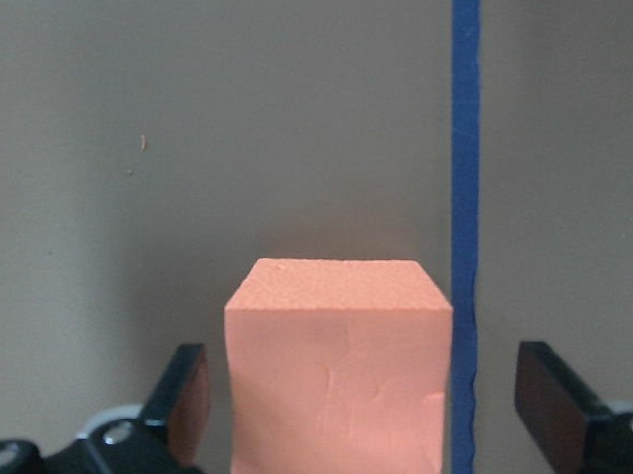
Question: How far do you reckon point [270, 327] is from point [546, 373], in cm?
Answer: 6.9 cm

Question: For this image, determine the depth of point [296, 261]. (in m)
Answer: 0.190 m

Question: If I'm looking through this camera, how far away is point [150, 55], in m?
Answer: 0.182 m

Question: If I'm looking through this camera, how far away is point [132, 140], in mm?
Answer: 187 mm

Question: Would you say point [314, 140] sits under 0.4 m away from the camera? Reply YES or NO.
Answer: YES

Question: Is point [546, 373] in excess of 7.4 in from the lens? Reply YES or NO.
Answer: NO

